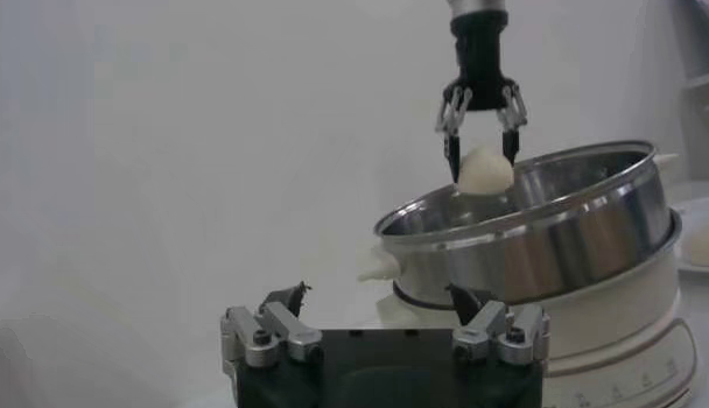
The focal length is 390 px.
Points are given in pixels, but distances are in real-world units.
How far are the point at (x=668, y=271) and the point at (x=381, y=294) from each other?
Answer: 50.5 centimetres
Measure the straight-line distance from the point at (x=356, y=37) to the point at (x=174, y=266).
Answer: 52.3 centimetres
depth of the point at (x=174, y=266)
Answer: 65.5 centimetres
